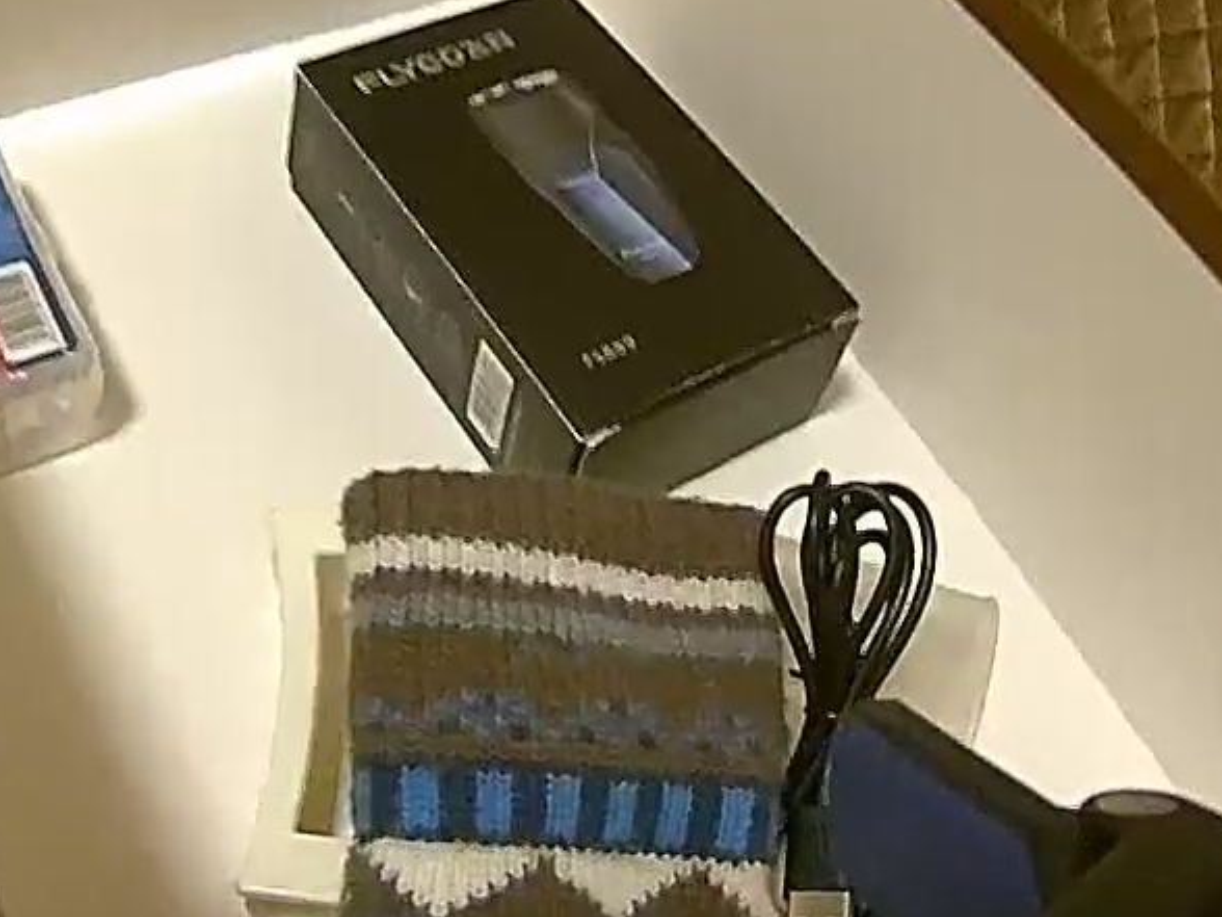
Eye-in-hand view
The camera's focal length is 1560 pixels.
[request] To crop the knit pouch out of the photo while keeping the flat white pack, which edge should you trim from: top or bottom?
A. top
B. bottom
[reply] B
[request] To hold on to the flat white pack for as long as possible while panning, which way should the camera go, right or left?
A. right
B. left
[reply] A
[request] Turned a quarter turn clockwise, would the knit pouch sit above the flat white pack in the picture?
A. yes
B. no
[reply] A
